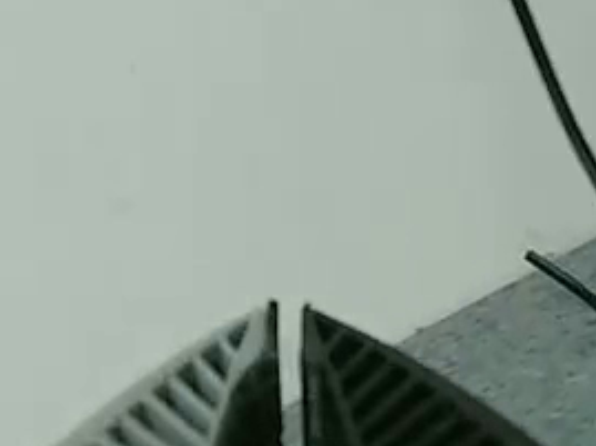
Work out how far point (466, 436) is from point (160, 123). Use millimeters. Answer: Approximately 381 millimeters.
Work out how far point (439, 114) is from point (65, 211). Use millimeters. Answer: Approximately 184 millimeters.
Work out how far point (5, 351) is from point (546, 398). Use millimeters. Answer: Approximately 243 millimeters.
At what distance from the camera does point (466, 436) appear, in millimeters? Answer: Approximately 100 millimeters.
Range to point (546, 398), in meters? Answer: Approximately 0.408 meters.
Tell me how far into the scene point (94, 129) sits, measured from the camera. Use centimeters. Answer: Approximately 46.1 centimeters.
